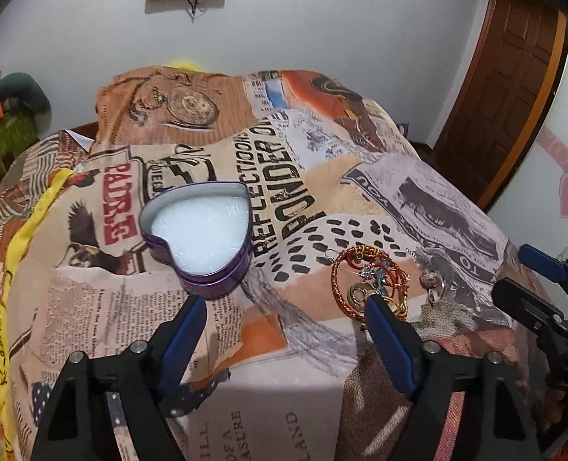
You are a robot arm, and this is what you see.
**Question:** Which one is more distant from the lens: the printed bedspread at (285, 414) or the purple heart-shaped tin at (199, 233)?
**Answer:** the purple heart-shaped tin

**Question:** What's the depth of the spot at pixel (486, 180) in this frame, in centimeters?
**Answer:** approx. 131.9 centimeters

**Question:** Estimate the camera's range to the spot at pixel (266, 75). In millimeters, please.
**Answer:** approx. 676 millimeters

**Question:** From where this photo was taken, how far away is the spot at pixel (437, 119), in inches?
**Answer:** approx. 66.8 inches

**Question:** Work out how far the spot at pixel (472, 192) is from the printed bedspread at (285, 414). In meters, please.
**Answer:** approx. 2.077 meters

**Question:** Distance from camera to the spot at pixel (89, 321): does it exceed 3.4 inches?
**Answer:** yes

